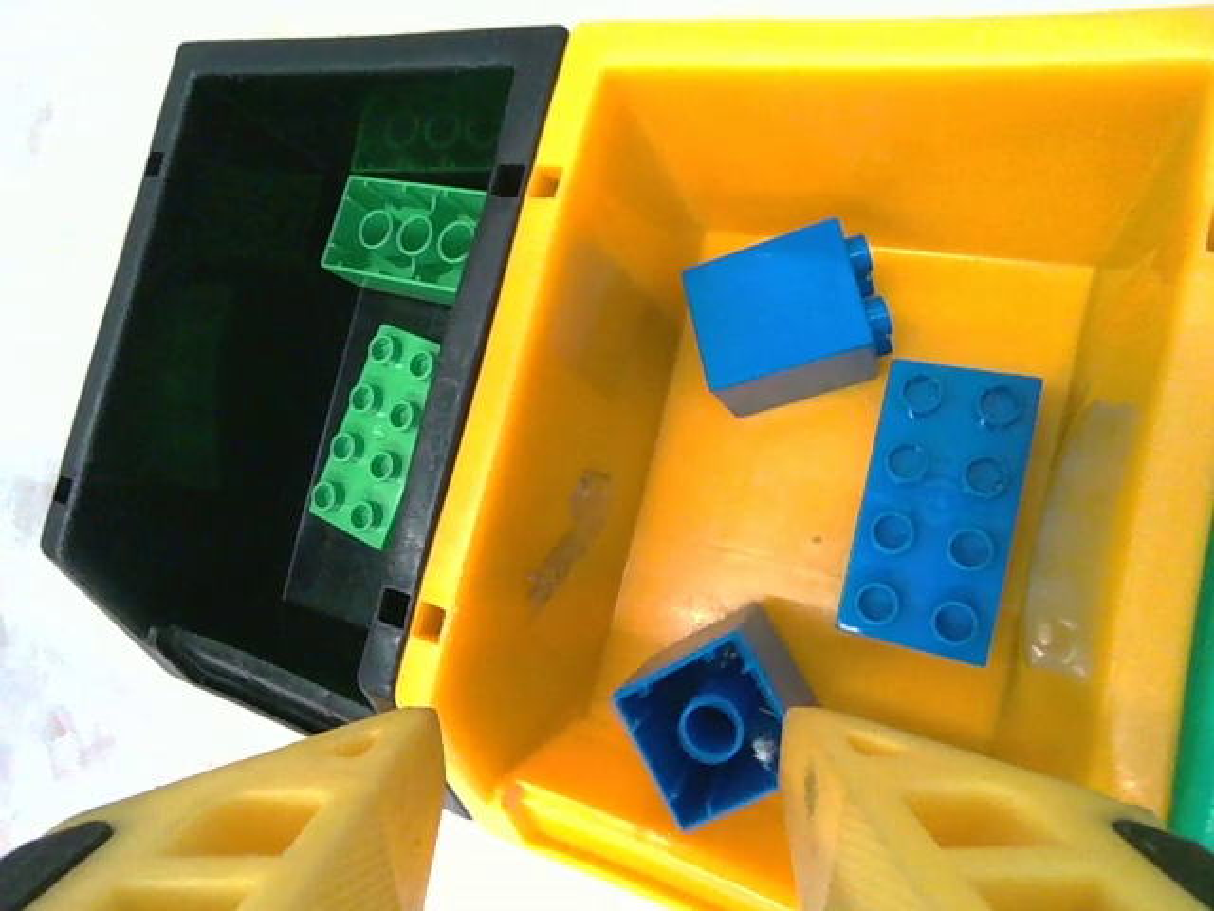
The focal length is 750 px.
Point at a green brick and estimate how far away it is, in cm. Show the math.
Position in the image: (361, 488)
Edge pixels: (343, 529), (418, 336)
Apparent size = √((418 - 343)² + (529 - 336)²) = 207 px
Physical size ≈ 6.2 cm
Depth = focal length · physical size / apparent size = 750 · 6.2 / 207 = 22.5 cm
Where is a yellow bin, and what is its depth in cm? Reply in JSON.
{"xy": [1021, 169], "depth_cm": 14.3}
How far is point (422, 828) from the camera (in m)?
0.084
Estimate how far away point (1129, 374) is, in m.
0.120
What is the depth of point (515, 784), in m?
0.166
